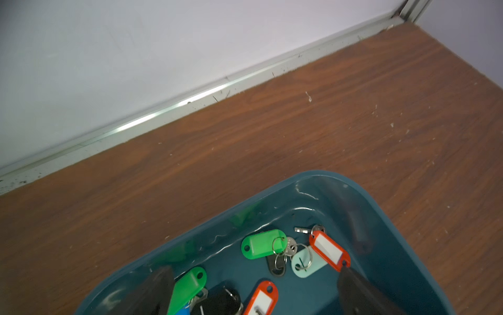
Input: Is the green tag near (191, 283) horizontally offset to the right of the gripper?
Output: nope
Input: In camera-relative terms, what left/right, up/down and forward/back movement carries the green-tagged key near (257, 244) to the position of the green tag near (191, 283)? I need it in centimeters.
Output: 6.4 left, 3.0 down, 1.4 back
